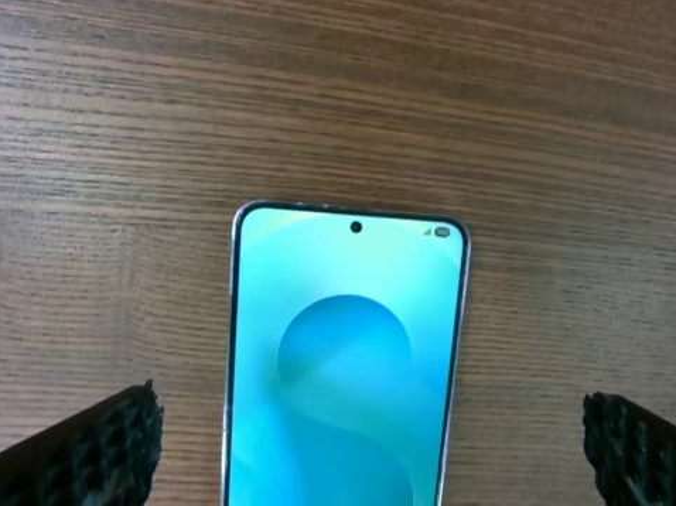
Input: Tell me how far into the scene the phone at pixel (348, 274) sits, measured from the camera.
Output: Around 13.9cm.
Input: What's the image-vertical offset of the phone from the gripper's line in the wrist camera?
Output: 0.5cm up.
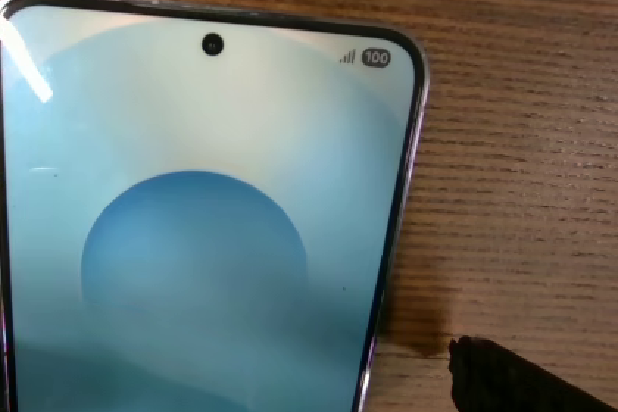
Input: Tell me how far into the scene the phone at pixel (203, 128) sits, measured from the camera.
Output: Around 8.5cm.
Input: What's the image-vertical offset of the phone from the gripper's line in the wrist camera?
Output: 4.5cm up.
